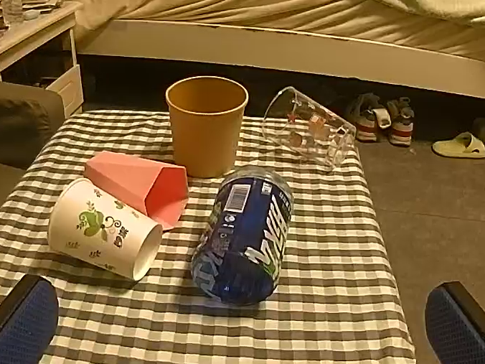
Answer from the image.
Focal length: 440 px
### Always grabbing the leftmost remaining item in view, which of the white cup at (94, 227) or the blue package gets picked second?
The blue package

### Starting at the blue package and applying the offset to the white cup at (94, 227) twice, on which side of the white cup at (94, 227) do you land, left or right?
Left

